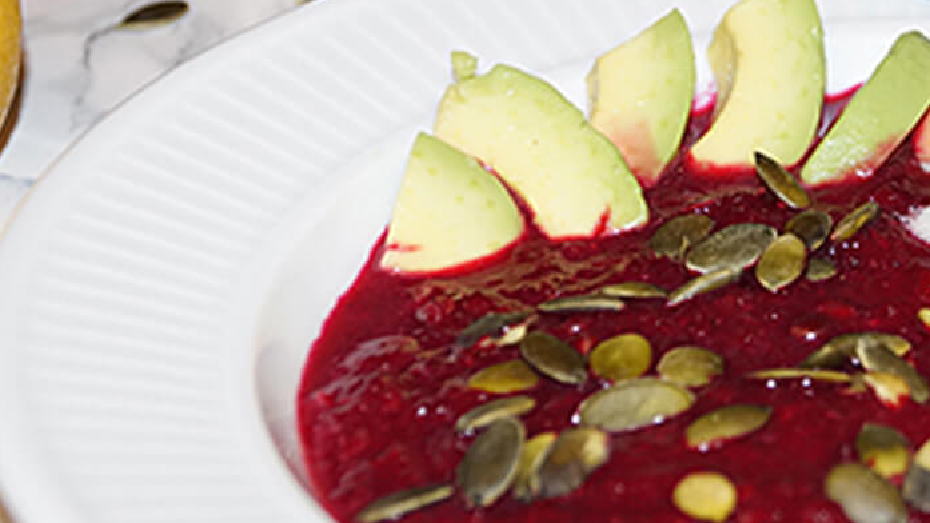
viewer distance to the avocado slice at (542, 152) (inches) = 13.8
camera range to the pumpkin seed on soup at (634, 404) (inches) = 12.0
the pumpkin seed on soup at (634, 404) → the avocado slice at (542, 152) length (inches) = 2.2
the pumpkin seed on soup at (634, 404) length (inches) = 0.5
